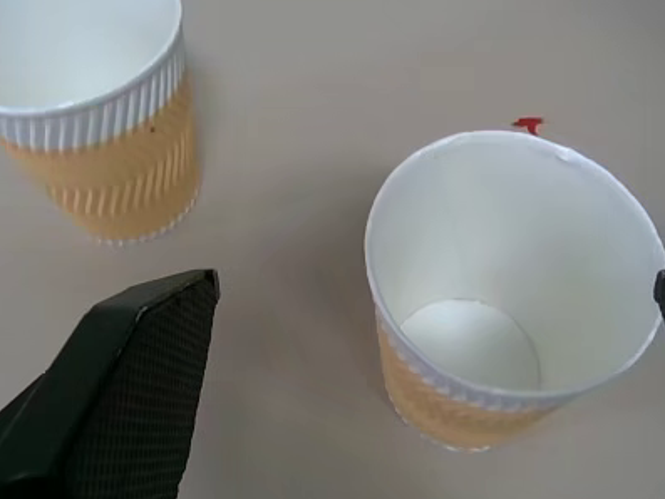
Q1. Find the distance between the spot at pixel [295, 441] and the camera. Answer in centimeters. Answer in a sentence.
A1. Measured from the camera, the spot at pixel [295, 441] is 22.2 cm away.

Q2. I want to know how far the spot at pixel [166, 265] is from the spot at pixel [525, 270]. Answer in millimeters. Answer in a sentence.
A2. The spot at pixel [525, 270] lies at a distance from the spot at pixel [166, 265] of about 133 mm.

